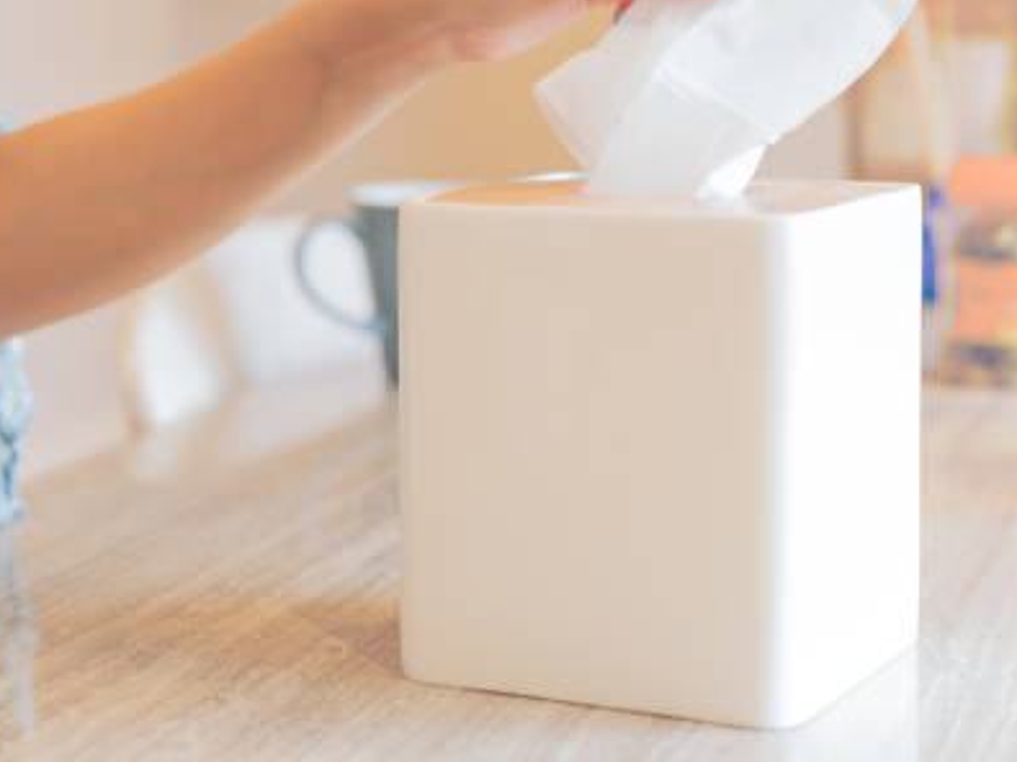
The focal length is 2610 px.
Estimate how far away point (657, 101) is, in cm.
74.8
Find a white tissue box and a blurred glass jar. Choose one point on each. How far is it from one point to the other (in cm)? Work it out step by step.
White tissue box: pixel (662, 446), depth ≈ 71.8 cm
Blurred glass jar: pixel (1013, 274), depth ≈ 123.0 cm
Gap across the image ≈ 22.2 cm
Depth gap = 123.0 - 71.8 = 51.2 cm
Total distance = √(gap across the image² + depth gap²) = √(22.2² + 51.2²) = 55.8 cm
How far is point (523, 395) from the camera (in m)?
0.73
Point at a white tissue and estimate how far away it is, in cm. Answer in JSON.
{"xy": [753, 34], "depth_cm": 75.2}
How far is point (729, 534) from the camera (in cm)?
71.4
